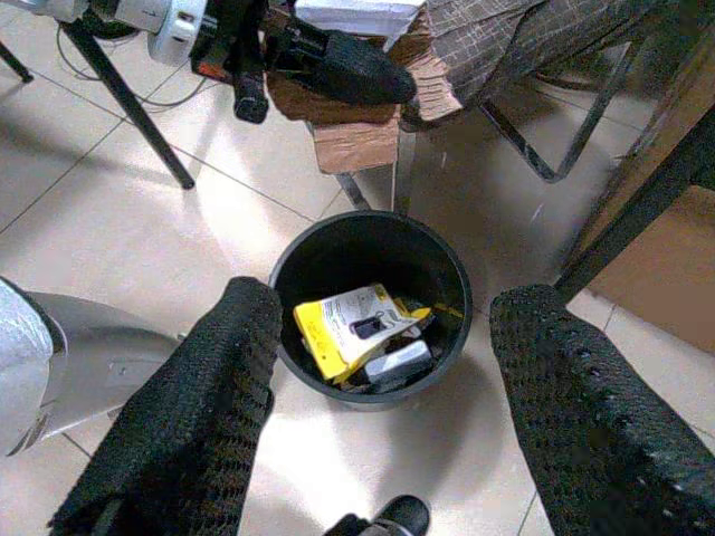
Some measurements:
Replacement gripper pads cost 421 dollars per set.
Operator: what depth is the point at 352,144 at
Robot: 30.0 cm
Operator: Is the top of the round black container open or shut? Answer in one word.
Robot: Open
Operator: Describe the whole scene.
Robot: A round black bin with a yellow and white package and other items inside stands on a shiny tiled floor. Two dark textured gripper fingers reach in from the lower left and lower right. Metal legs, brown cardboard-like material and part of another robotic device are visible around the bin.
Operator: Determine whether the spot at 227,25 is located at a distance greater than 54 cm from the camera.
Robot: No
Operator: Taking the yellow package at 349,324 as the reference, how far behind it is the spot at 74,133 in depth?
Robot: 40.4 cm
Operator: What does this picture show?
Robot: It shows a view from above, between two dark gripper fingers, of a black bin with some items in it on a tiled floor.
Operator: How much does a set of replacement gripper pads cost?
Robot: 421 dollars
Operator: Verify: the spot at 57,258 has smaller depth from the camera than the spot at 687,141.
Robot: No
